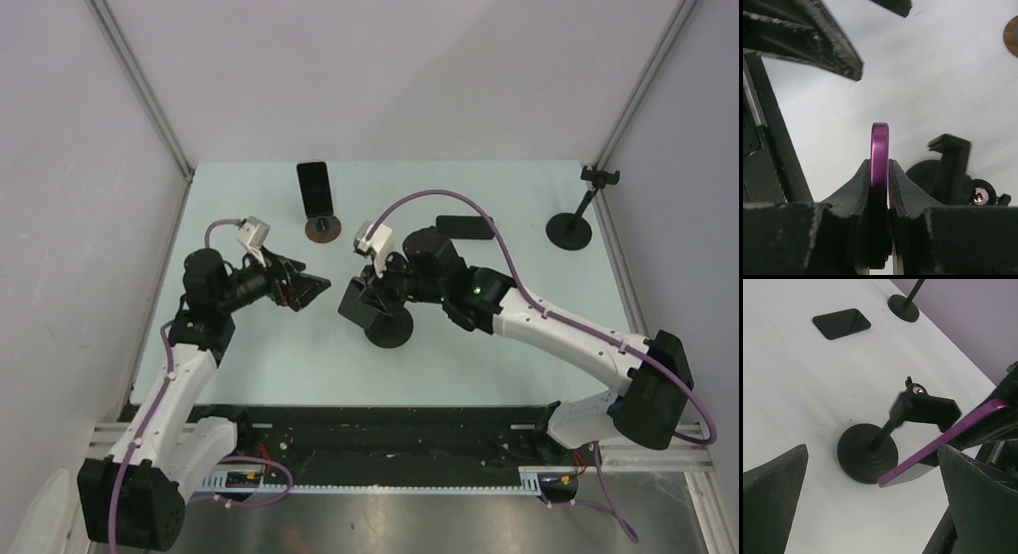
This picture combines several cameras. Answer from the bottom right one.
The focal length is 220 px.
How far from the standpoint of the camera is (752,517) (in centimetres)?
8.0

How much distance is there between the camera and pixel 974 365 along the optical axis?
75.8 centimetres

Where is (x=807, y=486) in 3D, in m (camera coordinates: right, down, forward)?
(-0.110, 0.104, 0.331)

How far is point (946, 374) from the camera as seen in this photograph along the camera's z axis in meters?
0.65

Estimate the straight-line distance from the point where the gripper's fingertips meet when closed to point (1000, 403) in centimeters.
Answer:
10.6

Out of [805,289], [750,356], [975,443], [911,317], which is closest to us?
[975,443]

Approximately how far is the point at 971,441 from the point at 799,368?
0.35 meters

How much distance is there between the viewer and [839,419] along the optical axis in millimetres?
415

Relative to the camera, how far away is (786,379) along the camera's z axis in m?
0.41

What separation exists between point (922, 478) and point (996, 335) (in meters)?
0.58

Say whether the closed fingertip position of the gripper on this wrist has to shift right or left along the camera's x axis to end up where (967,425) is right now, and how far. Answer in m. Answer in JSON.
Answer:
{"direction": "right", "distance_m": 0.076}

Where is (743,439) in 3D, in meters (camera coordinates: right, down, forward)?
(-0.202, 0.033, 0.322)

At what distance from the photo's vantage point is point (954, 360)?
70.7cm

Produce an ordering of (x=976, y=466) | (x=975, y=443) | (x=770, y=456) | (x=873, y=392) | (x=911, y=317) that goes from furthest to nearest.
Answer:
(x=911, y=317) > (x=873, y=392) > (x=770, y=456) > (x=975, y=443) > (x=976, y=466)

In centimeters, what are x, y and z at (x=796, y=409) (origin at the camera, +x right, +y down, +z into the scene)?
(-14.7, -1.2, 38.4)

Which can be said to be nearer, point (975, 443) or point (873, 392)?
point (975, 443)

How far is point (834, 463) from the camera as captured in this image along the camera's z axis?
368 millimetres

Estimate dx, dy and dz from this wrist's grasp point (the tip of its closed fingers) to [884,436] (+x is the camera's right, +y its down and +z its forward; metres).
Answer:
(0.012, 0.012, 0.195)

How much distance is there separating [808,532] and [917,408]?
0.740ft

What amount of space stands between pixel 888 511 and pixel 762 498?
316mm

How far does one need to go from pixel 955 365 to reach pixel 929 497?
0.43 meters

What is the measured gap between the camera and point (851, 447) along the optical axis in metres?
0.39

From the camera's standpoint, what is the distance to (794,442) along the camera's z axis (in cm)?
35.4

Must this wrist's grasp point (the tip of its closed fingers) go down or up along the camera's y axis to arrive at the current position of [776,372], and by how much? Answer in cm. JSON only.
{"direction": "up", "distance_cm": 10.0}

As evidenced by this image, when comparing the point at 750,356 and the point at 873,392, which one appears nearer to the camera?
the point at 750,356

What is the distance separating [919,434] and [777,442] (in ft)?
0.93
